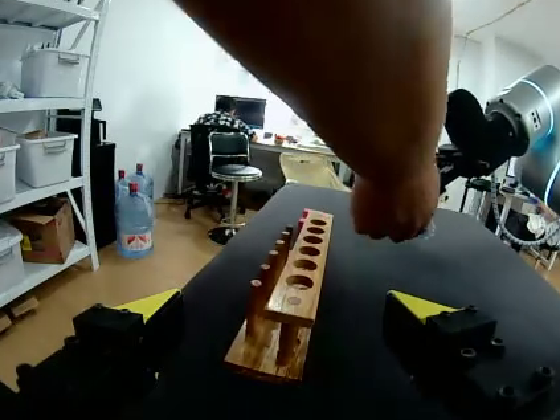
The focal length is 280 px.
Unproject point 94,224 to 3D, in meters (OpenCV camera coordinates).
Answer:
(-1.221, 0.115, 1.549)

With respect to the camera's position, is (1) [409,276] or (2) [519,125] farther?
(1) [409,276]

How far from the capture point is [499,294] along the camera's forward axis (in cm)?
36.0

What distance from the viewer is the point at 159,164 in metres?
2.605

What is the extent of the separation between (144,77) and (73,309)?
192.7 centimetres

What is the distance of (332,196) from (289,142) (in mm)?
1744

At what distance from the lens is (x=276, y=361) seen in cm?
22.0

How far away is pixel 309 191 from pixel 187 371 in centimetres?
73.2

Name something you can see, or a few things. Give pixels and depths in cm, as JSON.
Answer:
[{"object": "wooden rack", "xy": [293, 293], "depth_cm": 20.9}]

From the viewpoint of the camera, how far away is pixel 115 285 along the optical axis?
4.402ft

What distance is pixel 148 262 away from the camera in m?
1.638

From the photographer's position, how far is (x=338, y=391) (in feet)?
0.665

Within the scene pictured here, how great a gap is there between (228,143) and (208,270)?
184.9cm

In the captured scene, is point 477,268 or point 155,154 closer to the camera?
point 477,268

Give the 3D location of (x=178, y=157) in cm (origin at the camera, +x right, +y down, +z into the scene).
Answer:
(-112.2, -57.1, 288.6)

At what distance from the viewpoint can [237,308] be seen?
0.305 metres

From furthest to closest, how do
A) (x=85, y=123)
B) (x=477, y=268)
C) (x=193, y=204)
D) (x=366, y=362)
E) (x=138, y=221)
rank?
(x=193, y=204), (x=138, y=221), (x=85, y=123), (x=477, y=268), (x=366, y=362)

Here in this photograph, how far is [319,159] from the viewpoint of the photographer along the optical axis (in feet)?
7.175
